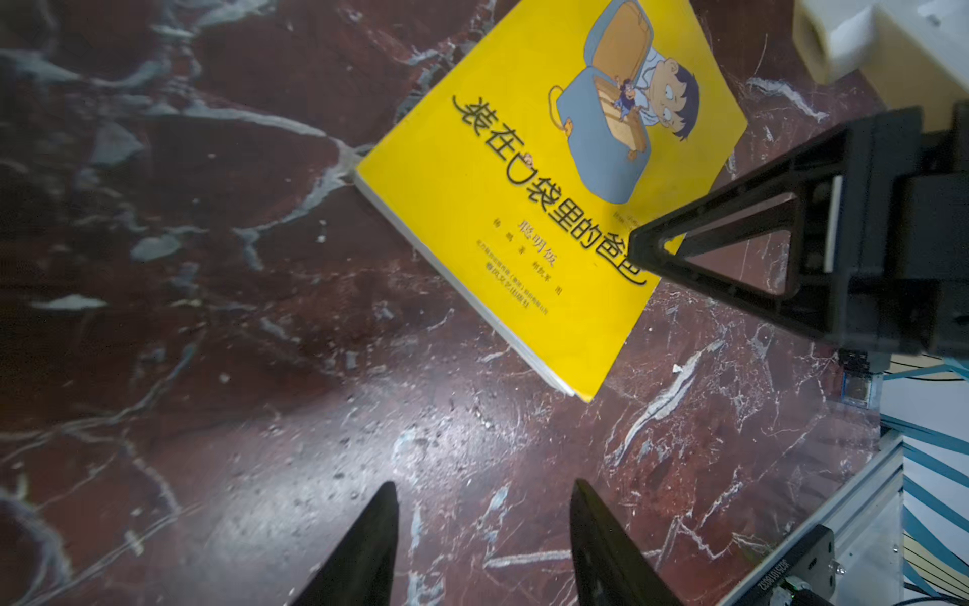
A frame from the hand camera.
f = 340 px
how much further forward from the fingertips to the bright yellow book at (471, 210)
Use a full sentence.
The approach depth from the fingertips to the bright yellow book at (471, 210) is about 8.7 centimetres.
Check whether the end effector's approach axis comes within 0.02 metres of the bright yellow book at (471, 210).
nope
